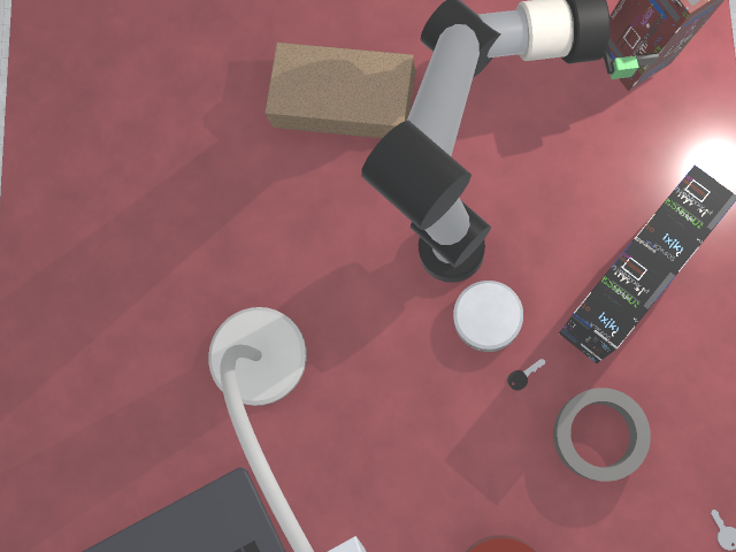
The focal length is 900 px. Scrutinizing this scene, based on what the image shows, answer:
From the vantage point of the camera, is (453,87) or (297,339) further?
(297,339)

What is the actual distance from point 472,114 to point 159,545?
66.8 centimetres

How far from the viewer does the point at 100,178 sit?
1.220 meters

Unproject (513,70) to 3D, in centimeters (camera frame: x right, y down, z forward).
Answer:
(19.2, -27.2, 119.1)

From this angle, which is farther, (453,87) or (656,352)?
(656,352)

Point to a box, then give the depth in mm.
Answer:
(648,265), 967 mm

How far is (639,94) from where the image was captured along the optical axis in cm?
116.7

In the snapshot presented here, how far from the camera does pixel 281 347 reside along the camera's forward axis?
3.706ft

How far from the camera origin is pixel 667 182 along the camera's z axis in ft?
3.739

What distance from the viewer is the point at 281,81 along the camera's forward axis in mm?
1165

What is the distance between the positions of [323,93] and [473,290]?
0.315m

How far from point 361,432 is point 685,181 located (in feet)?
1.587

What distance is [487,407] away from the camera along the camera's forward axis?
3.629 feet

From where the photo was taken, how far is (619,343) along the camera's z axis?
953mm

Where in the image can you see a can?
(488,315)

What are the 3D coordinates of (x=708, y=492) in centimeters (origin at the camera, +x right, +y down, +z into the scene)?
(40.4, 25.7, 105.9)

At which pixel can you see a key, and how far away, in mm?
[726,534], 1045 mm

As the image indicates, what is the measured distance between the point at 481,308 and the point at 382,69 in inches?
13.02

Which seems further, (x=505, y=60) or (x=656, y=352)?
(x=505, y=60)

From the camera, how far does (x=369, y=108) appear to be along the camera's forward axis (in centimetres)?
114.5
